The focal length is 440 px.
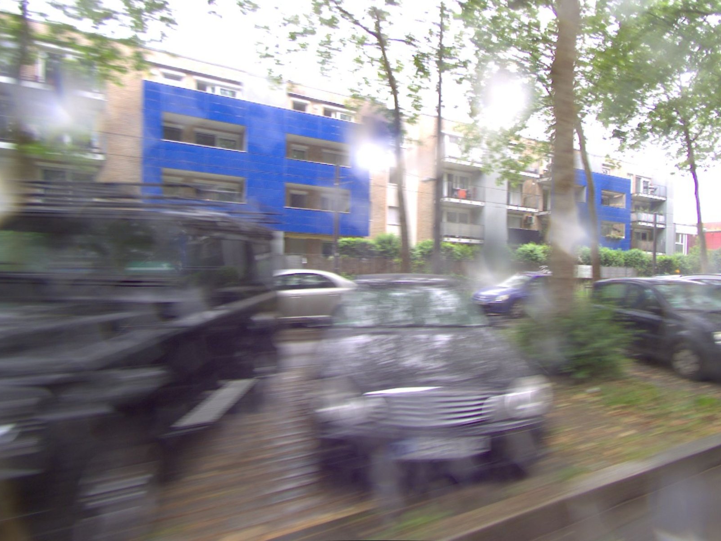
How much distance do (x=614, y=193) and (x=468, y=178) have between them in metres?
17.9

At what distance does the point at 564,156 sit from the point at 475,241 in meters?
24.7

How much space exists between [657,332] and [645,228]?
47.4 meters

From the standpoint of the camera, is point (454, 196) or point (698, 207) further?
point (454, 196)

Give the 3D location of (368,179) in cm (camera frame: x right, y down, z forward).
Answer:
(58, -598, 3050)

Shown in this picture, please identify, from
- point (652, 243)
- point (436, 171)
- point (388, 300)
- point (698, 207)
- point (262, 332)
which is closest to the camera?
point (262, 332)

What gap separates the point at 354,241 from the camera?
2484cm

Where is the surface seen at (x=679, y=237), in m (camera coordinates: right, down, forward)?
(38.92, -3.91, 52.40)

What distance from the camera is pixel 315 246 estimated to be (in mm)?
23564

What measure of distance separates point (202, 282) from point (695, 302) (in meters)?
7.29

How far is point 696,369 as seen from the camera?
6.47 metres

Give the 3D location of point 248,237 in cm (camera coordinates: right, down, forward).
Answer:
(-118, -34, 476)

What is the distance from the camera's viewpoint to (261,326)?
490 cm

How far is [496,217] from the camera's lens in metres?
34.1

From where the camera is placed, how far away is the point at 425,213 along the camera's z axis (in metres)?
32.8

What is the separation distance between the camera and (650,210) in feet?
144

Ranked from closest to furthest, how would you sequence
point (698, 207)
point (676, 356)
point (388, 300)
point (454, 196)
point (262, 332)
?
1. point (262, 332)
2. point (388, 300)
3. point (676, 356)
4. point (698, 207)
5. point (454, 196)

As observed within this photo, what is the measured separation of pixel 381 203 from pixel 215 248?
27.7 m

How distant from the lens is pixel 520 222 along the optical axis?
1471 inches

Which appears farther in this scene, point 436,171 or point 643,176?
point 643,176

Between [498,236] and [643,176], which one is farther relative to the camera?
[643,176]

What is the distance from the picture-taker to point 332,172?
2742 cm

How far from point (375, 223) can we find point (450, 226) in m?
5.59
